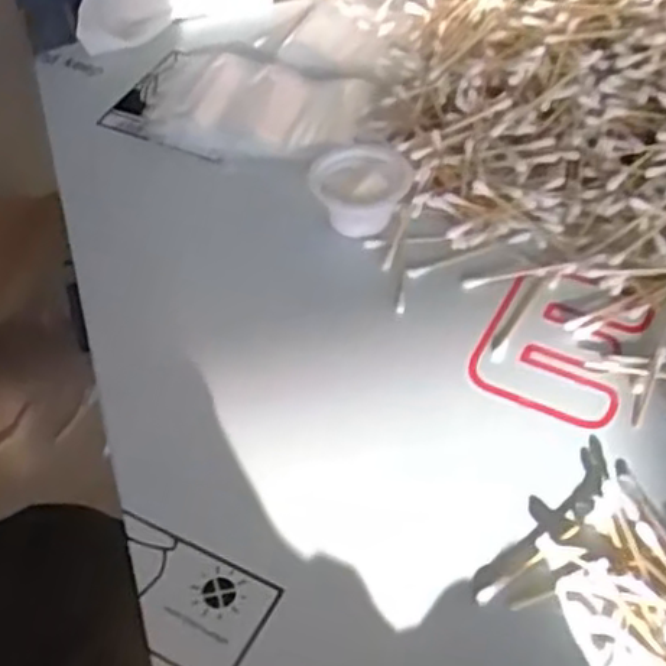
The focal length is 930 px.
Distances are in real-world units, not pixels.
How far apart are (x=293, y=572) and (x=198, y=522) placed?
4.8 centimetres

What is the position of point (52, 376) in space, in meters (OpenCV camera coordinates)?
(-0.309, 0.048, 0.999)

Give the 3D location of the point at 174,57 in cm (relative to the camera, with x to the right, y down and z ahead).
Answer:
(-10.8, -18.4, 63.0)

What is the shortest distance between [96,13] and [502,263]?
1.075 ft

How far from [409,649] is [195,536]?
102 millimetres

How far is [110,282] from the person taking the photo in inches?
19.57

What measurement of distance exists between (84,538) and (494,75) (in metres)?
0.35

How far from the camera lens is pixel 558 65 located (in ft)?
1.83

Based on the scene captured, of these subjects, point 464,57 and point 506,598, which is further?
point 464,57

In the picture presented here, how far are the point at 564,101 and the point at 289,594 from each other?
31.4cm

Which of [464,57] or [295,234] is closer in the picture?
[295,234]

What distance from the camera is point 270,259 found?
1.671ft

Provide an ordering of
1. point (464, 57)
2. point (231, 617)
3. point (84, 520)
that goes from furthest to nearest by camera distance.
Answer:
point (464, 57), point (84, 520), point (231, 617)

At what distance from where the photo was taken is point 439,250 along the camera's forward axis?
1.680 feet

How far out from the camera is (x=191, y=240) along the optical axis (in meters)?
0.52

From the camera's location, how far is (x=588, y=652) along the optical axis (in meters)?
0.37

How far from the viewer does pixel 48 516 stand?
502 millimetres

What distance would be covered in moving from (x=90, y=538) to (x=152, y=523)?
0.364 ft

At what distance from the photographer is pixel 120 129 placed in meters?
0.58

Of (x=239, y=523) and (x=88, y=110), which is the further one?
(x=88, y=110)

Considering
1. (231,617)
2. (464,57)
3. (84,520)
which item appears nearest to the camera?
(231,617)

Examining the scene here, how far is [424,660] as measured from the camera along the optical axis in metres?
0.37

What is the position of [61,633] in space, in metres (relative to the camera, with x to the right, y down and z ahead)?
(-0.133, 0.147, 0.438)
